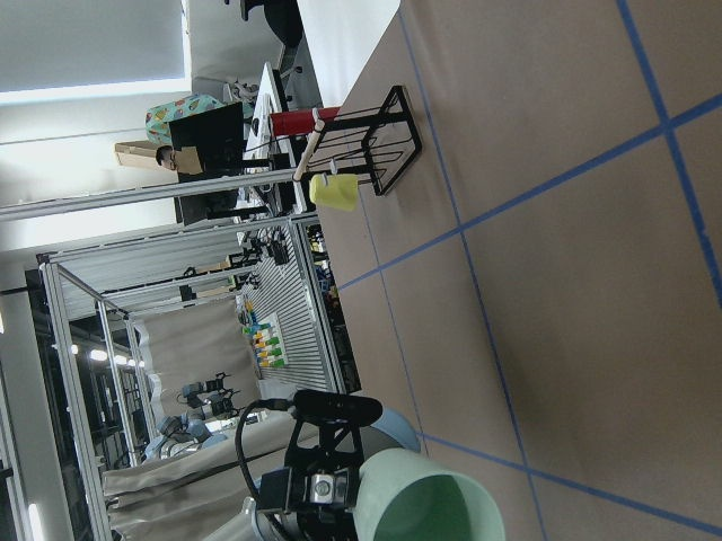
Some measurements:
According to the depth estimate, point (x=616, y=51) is 51.0 cm from the camera.
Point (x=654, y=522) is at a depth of 59.0 cm.
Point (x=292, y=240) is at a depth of 220.8 cm.
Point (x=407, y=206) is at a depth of 101.8 cm.
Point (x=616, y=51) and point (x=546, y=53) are 10.0 cm apart.
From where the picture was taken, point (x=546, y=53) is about 59.6 cm away.
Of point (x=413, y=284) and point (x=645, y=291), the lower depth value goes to point (x=645, y=291).
